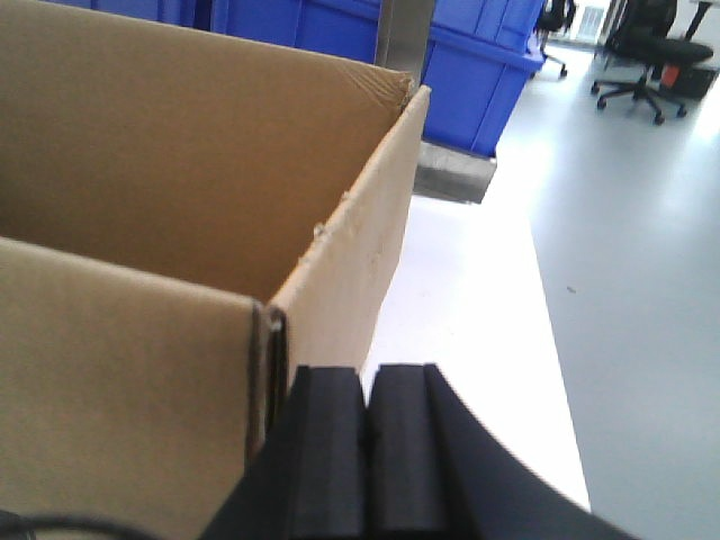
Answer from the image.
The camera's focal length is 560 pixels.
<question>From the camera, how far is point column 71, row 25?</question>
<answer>37.3 centimeters</answer>
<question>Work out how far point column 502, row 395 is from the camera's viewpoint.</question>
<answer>50.9 centimeters</answer>
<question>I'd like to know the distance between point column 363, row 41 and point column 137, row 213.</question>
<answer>45.8 centimeters</answer>
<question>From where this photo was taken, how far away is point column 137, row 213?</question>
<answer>43.1 centimeters</answer>
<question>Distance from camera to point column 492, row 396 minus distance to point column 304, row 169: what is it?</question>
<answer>11.6 centimeters</answer>
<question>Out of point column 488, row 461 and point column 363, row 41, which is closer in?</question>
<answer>point column 488, row 461</answer>
